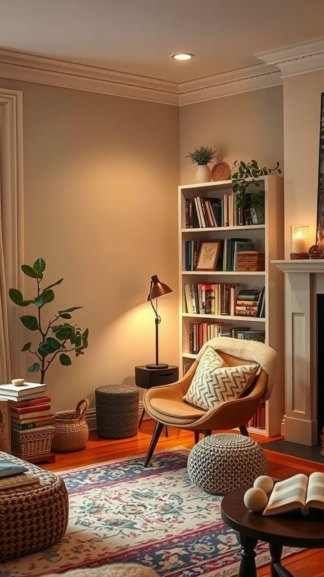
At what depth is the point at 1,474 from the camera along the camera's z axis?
3193 millimetres

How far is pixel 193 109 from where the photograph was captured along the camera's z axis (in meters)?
5.91

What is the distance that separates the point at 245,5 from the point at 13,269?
90.9 inches

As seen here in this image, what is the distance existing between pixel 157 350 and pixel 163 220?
44.1 inches

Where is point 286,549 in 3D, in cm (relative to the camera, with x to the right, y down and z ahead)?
(57, 119, 322)

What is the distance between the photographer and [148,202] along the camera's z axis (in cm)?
581

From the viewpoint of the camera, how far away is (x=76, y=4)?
12.9ft

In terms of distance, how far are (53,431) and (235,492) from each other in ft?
6.83

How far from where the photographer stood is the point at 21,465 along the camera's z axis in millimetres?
3361

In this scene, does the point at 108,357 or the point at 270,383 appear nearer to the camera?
the point at 270,383

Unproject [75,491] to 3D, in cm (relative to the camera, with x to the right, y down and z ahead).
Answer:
(-49, 114, 398)

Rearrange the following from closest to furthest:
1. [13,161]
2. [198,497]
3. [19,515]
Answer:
[19,515], [198,497], [13,161]

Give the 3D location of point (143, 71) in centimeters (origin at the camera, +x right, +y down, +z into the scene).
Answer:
(-14, -167, 544)

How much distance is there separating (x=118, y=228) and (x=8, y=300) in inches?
45.0

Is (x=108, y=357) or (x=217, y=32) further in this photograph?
(x=108, y=357)

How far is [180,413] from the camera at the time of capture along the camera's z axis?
4.18m

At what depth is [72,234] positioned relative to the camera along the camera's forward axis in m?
5.32

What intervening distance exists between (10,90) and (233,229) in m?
1.88

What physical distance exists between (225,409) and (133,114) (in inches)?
108

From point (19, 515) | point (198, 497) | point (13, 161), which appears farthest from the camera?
point (13, 161)

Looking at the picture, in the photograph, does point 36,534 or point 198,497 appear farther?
point 198,497

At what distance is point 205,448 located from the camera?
3811mm

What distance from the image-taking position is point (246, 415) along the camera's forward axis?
415 centimetres
